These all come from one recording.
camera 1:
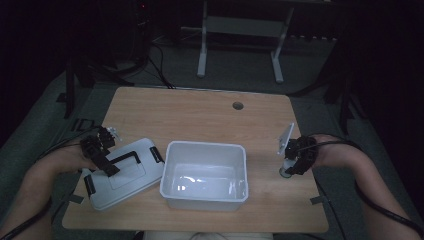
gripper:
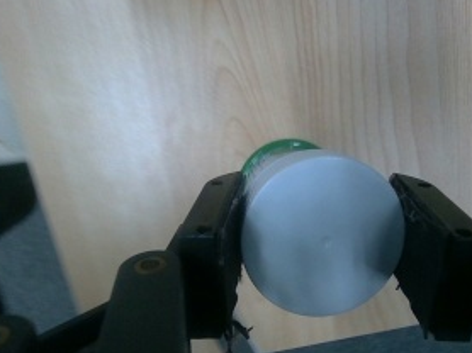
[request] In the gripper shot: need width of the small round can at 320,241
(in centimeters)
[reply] 3.8 cm
